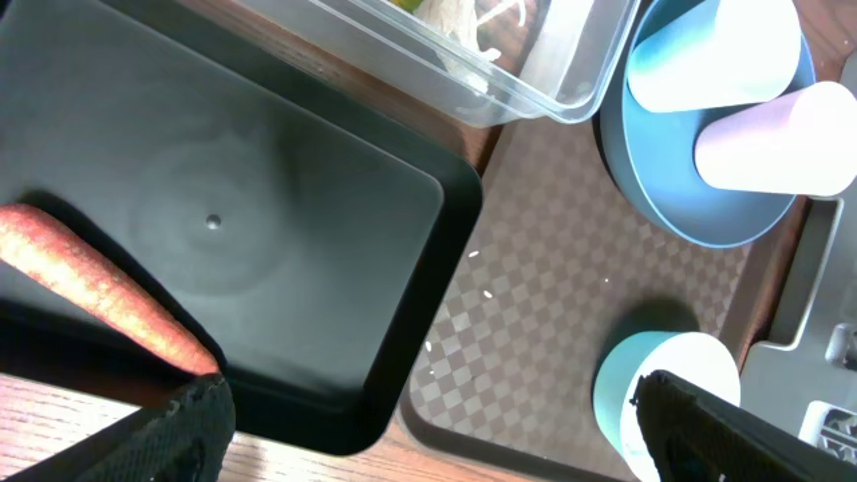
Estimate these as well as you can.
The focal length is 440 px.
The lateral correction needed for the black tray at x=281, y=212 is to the left.
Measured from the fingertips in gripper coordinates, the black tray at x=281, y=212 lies 9.0 cm left, 2.7 cm down and 17.2 cm forward.
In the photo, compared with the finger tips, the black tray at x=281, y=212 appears higher.
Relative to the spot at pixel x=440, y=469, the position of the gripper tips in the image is higher.
